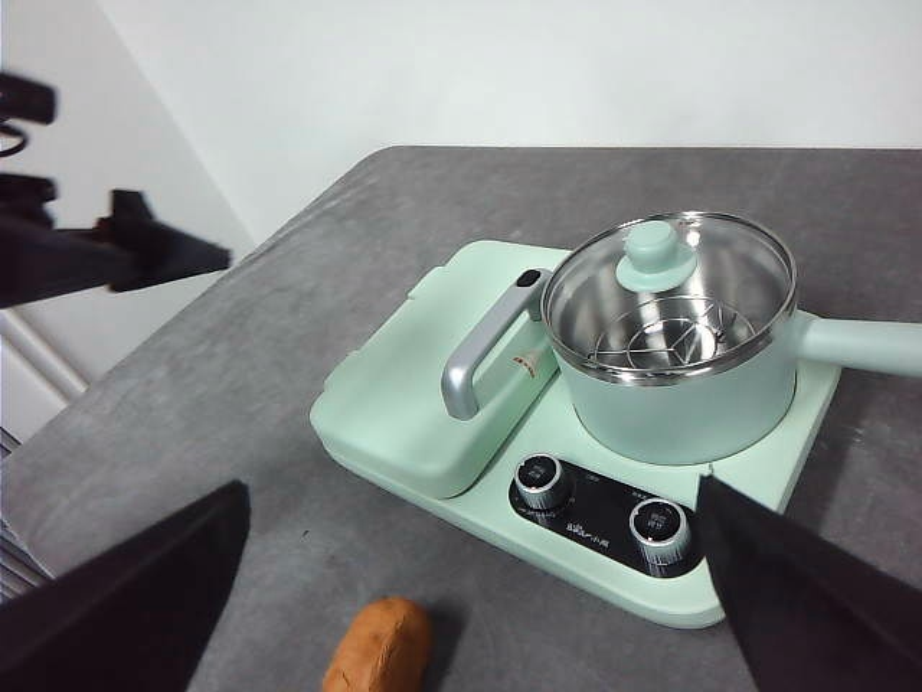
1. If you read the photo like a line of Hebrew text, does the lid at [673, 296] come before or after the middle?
before
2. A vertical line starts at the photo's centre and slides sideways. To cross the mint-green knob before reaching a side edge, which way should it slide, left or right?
right
